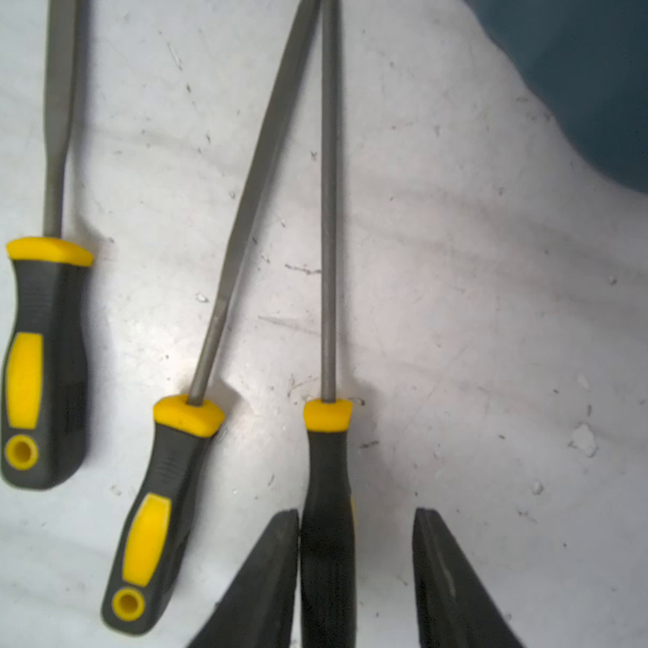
**How long does the black handle at 44,368 measure from end to end?
(A) 0.059 m
(B) 0.129 m**
A

